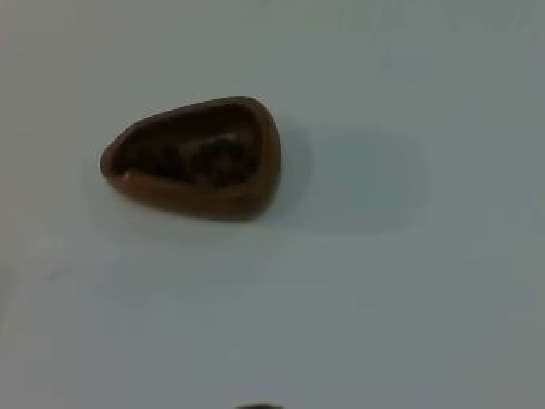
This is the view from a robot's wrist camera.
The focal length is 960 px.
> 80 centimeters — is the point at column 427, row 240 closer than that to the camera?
yes
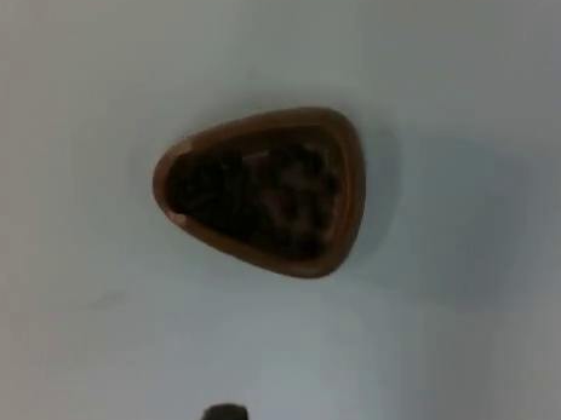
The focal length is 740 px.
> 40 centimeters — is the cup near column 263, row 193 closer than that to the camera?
yes
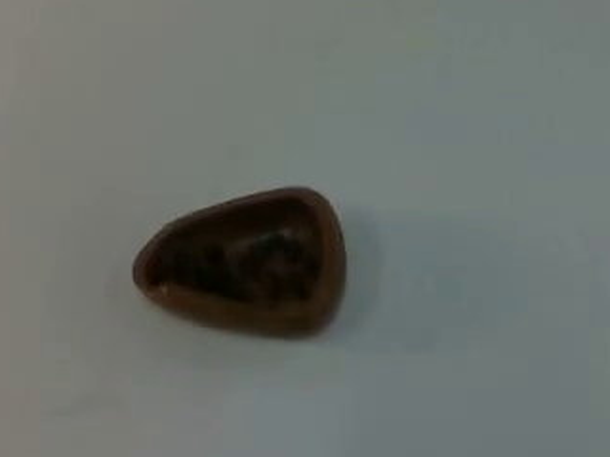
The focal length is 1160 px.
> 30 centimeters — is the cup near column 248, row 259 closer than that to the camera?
no
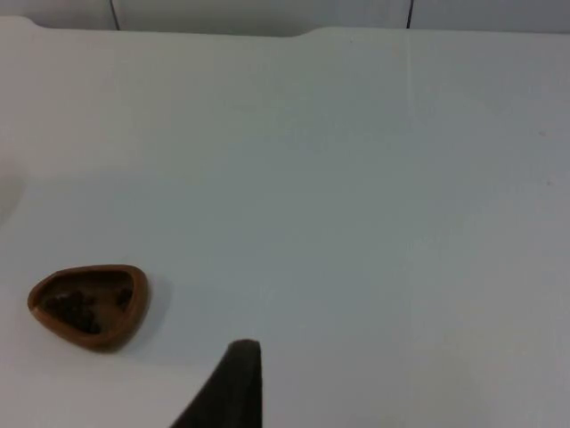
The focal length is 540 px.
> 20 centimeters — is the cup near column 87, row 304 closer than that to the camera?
no
